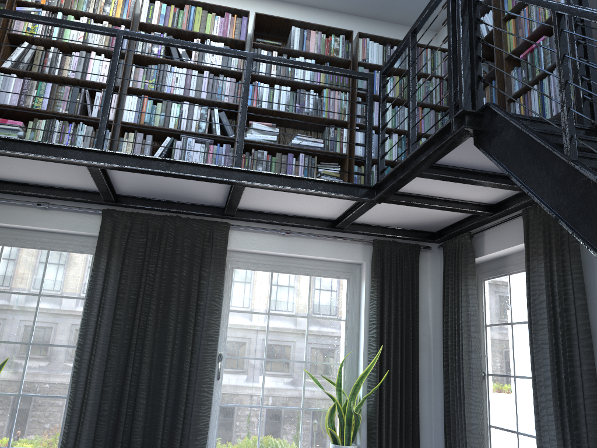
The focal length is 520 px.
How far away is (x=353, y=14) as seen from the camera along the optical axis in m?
4.84

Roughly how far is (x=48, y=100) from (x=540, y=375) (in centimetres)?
369

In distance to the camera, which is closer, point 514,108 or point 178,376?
point 514,108

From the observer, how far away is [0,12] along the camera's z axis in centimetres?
316

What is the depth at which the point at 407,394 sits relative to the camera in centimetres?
389

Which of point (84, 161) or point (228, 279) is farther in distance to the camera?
point (228, 279)

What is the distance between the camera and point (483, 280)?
12.8 ft

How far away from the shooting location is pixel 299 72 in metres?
4.26

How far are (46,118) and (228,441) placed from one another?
107 inches

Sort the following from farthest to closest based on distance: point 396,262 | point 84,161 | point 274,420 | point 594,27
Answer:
point 396,262 > point 274,420 > point 84,161 > point 594,27

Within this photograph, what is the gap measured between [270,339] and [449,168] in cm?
199

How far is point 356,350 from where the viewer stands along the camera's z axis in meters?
4.13

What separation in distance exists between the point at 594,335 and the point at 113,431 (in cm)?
297

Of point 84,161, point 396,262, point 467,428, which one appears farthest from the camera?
point 396,262

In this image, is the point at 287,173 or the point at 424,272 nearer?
the point at 287,173

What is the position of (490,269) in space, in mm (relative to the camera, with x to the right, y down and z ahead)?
(1425, 495, 3844)

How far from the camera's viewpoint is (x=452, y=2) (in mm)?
2591

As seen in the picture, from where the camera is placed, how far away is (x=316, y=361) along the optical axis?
159 inches

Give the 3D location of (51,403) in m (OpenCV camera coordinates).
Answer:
(-1.72, 1.39, 3.60)

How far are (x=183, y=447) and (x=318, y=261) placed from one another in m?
1.69

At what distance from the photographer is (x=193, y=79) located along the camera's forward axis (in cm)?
404

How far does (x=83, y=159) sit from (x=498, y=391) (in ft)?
10.3

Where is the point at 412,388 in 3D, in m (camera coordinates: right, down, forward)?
(0.86, 1.41, 3.92)
